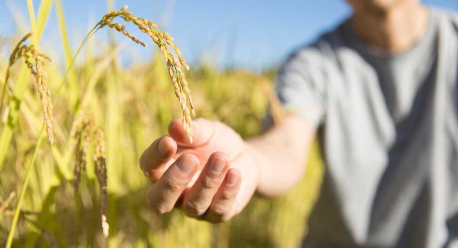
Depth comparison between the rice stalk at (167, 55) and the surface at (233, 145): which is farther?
The surface at (233, 145).
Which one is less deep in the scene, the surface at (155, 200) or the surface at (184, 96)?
The surface at (184, 96).
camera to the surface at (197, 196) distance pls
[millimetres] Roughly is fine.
609mm.
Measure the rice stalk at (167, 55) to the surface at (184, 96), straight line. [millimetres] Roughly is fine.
38mm.
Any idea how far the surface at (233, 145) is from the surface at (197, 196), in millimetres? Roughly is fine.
111mm.
